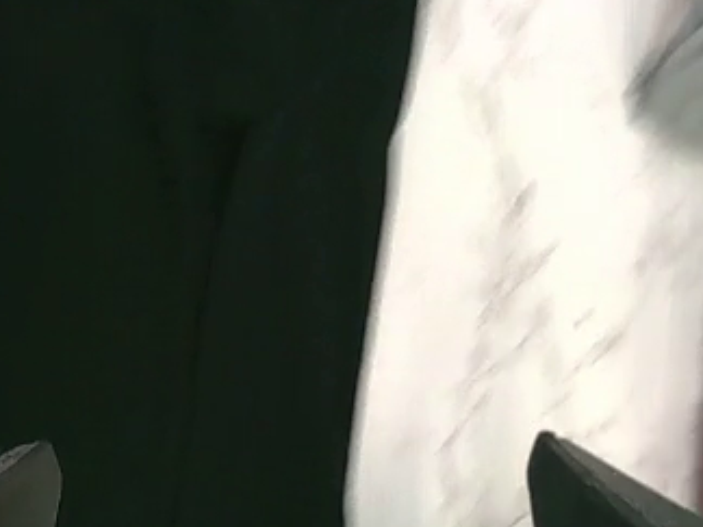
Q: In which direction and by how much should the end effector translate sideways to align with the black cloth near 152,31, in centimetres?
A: left by 6.6 centimetres
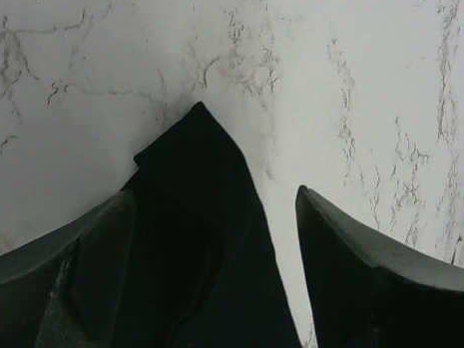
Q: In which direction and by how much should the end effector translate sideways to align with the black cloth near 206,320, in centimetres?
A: left by 0.4 centimetres
